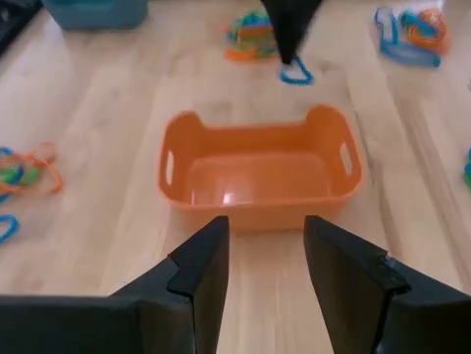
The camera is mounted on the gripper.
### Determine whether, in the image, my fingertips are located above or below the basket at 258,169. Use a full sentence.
The fingertips appear below the basket at 258,169 in the image.

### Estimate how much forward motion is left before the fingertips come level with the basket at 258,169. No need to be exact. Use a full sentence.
The axial distance from the jaws to the basket at 258,169 is 20cm.

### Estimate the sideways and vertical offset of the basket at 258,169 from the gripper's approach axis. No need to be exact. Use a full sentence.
The sideways and vertical offset from the gripper's axis to the basket at 258,169 is 1cm right and 4cm down.

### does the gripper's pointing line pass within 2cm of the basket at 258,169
No

